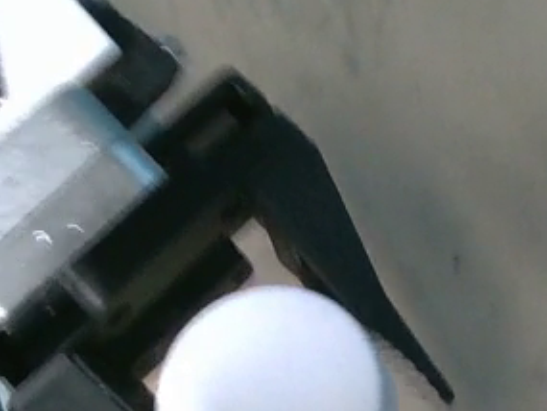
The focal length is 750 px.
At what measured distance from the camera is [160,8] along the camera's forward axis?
0.542 metres

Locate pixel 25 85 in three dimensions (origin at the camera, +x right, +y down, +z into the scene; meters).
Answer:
(-0.043, -0.021, 0.136)

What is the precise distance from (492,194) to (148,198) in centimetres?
28.4

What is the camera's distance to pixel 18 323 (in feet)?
0.622

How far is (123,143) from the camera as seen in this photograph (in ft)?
0.434

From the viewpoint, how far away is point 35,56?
0.453ft

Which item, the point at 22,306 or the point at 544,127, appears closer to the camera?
the point at 22,306

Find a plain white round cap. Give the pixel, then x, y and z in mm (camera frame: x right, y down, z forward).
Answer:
(275, 402), at (0, 32, 120)

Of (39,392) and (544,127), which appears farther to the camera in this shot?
(544,127)

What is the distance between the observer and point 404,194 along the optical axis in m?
0.439

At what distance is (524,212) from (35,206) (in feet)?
1.127

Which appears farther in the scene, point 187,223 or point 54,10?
point 187,223

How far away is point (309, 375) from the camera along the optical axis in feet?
0.397

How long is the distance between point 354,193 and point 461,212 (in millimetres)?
64

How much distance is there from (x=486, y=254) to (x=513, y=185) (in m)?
0.046

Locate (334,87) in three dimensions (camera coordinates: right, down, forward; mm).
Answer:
(40, -74, 482)

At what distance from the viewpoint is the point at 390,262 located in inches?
16.66

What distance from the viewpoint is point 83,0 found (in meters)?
0.145
